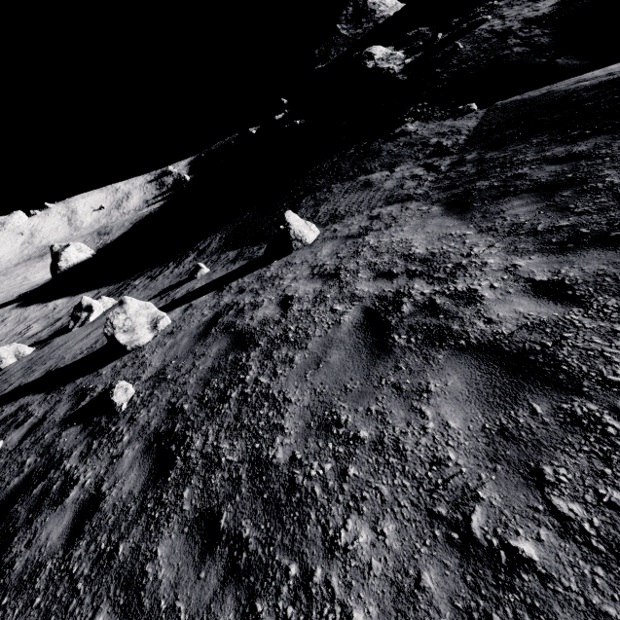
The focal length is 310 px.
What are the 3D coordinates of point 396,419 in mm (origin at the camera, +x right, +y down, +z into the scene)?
(781, 991, 2812)

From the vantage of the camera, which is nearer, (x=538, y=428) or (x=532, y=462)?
(x=532, y=462)

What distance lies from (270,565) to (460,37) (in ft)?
105

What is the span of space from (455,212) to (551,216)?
2.28 metres

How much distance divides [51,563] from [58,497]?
1.04 metres

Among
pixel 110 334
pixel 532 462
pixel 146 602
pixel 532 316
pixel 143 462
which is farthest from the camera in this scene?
pixel 110 334

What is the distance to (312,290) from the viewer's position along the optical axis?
5972 millimetres

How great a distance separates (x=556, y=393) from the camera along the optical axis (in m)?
2.40

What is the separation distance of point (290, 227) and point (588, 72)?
13.5 meters

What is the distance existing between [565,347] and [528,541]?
1622 mm

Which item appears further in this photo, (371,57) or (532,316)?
(371,57)

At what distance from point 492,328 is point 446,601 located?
2329mm

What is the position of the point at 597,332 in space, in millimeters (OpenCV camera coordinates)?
(2459, 191, 2673)

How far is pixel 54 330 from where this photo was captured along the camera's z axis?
17820mm

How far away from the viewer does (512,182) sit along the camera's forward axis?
611 cm

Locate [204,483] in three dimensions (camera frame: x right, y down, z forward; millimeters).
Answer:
(-1086, 1789, 3218)

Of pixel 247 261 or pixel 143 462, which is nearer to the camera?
pixel 143 462

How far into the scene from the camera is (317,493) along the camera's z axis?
2.58 m

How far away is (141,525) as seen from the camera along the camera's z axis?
10.4 feet

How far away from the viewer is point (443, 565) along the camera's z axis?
1877 mm

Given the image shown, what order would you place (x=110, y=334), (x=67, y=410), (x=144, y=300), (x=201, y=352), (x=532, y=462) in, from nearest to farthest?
(x=532, y=462), (x=201, y=352), (x=67, y=410), (x=110, y=334), (x=144, y=300)

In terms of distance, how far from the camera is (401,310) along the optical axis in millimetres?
4135

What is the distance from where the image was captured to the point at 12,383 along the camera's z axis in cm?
995
